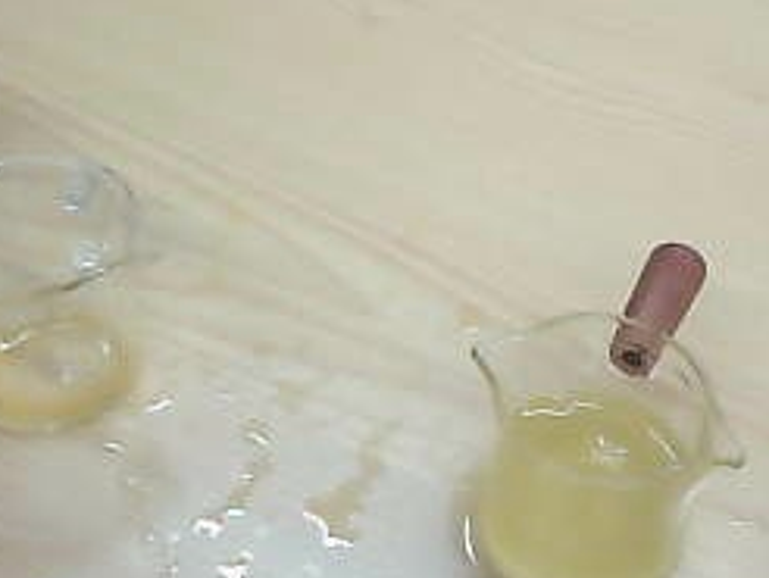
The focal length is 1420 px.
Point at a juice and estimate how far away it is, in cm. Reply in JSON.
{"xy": [586, 485], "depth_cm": 37.8}
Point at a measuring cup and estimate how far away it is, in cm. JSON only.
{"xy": [23, 242], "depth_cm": 48.1}
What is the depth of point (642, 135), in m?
0.55
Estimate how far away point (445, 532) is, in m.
0.40
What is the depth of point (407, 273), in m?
0.48
